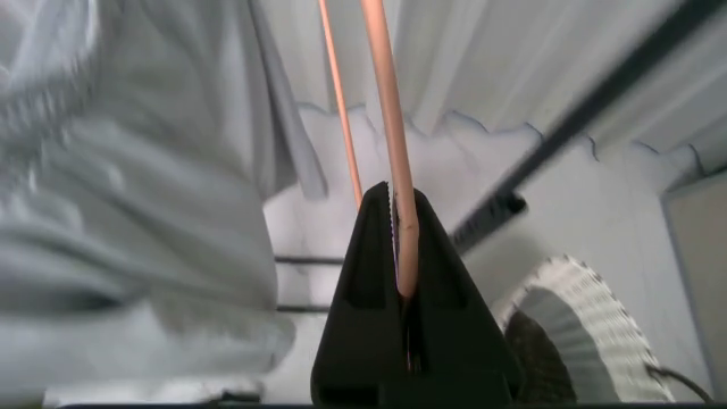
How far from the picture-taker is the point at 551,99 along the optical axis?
1.178 metres

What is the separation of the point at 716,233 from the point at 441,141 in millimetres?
898

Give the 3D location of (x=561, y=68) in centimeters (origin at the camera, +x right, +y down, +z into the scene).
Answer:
(57.3, -39.2, 102.6)

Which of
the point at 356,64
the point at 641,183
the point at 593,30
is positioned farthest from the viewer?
the point at 641,183

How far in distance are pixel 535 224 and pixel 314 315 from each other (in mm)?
788

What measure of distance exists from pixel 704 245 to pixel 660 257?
0.391ft

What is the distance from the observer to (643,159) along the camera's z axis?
1.357m

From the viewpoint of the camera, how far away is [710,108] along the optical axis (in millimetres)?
1097

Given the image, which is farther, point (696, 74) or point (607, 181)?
point (607, 181)

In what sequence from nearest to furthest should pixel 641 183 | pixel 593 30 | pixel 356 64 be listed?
pixel 593 30, pixel 356 64, pixel 641 183

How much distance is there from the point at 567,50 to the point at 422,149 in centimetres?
52.0

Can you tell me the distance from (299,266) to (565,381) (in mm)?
791

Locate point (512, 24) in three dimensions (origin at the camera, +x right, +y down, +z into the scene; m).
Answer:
(0.375, -0.447, 0.886)

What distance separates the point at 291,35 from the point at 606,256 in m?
1.213

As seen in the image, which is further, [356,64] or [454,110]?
[454,110]

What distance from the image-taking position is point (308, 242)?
116.2 centimetres

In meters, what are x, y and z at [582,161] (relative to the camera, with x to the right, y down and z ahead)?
(0.821, -0.166, 1.338)

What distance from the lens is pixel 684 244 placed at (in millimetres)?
1211

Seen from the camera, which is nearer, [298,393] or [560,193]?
[298,393]

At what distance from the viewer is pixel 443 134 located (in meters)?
1.323

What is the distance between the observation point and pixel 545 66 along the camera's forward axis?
101.0 centimetres

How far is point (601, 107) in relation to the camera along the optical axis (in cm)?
27.6

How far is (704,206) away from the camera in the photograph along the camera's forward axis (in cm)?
116.4
